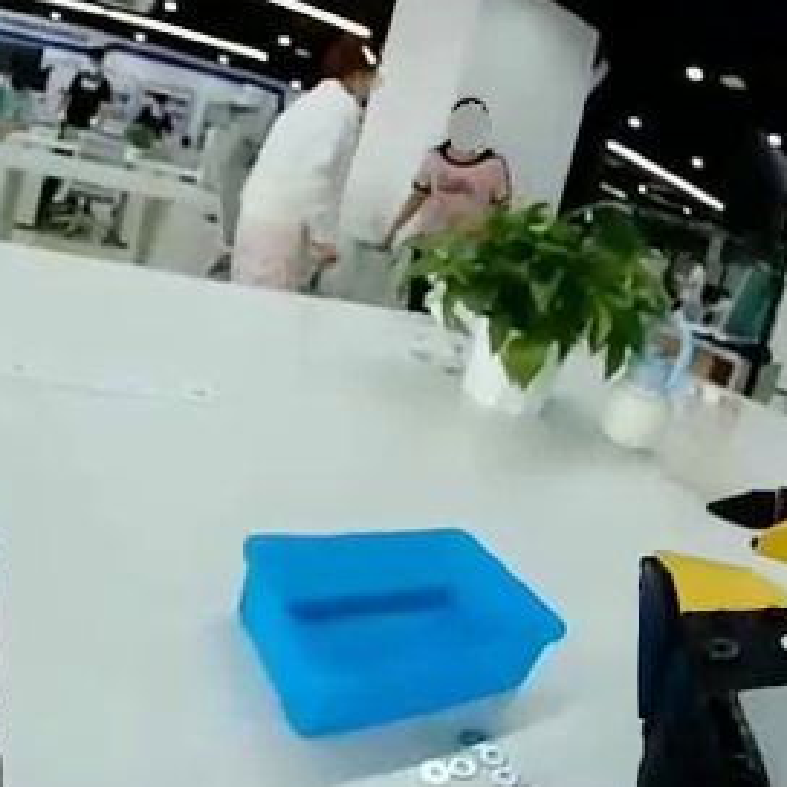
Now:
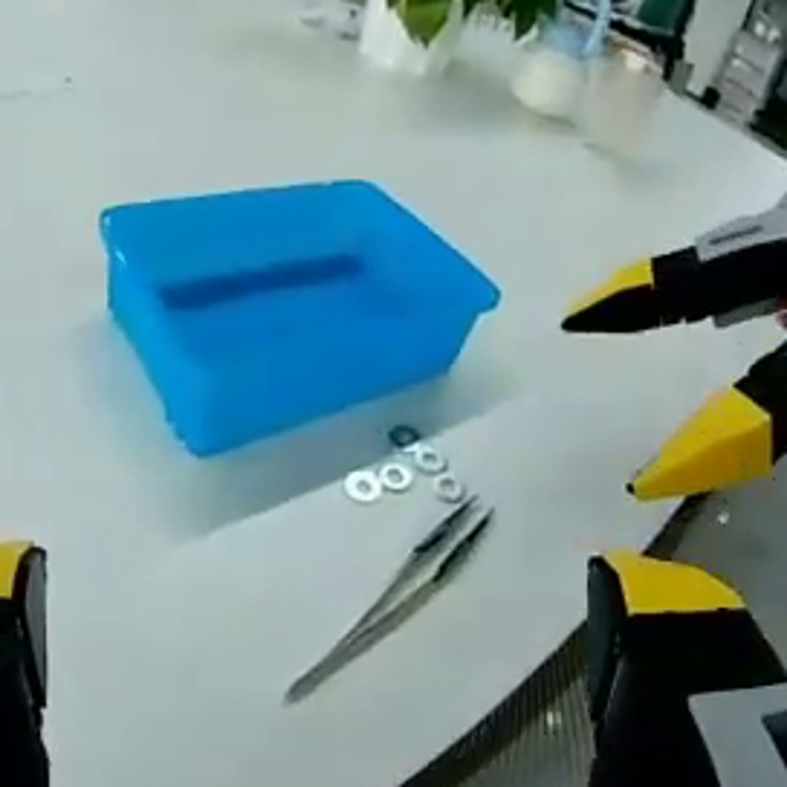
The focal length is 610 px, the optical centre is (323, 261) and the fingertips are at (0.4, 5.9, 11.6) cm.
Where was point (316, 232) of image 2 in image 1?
[420, 570]
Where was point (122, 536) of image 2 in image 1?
[230, 786]
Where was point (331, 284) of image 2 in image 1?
[427, 612]
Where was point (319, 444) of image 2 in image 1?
[403, 737]
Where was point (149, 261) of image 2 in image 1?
[283, 582]
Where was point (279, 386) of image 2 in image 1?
[380, 692]
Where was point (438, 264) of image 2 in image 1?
[516, 603]
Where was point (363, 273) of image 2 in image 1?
[454, 605]
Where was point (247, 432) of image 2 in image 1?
[345, 723]
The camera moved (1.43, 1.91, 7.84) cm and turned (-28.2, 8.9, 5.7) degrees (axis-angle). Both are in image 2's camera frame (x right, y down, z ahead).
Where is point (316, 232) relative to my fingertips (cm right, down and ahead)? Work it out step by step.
In image 1: (420, 570)
Lens distortion: too large to triangulate
Depth ≈ 36.1 cm
Right of the camera = (x - centre x) · depth / focal length = (316 - 323) · 36.1 / 610 = -0.4 cm
Down from the camera = (y - centre y) · depth / focal length = (232 - 261) · 36.1 / 610 = -1.7 cm
From the fingertips = (right, down, depth) - fingertips = (-0.4, -1.7, 36.1) - (0.4, 5.9, 11.6) = (-0.8, -7.6, 24.5) cm
Between the fingers? no
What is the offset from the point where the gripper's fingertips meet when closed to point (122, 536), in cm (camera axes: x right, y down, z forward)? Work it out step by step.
In image 1: (230, 786)
Lens distortion: too large to triangulate
Depth ≈ 20.4 cm
Right of the camera ≈ -7.5 cm
Down from the camera ≈ 10.3 cm
From the fingertips = (right, down, depth) - fingertips = (-7.5, 10.3, 20.4) - (0.4, 5.9, 11.6) = (-7.9, 4.4, 8.8) cm
Between the fingers? no
